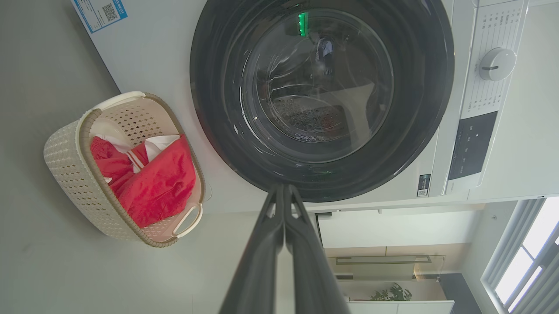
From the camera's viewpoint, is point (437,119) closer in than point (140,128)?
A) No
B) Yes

B) Yes

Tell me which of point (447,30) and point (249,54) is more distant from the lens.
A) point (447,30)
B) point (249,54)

B) point (249,54)

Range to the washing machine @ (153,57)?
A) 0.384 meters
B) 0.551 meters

A) 0.384 meters

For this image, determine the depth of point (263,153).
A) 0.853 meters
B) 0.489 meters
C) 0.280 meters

B) 0.489 meters

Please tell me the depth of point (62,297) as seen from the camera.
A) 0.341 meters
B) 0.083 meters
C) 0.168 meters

A) 0.341 meters

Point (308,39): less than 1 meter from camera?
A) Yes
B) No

A) Yes

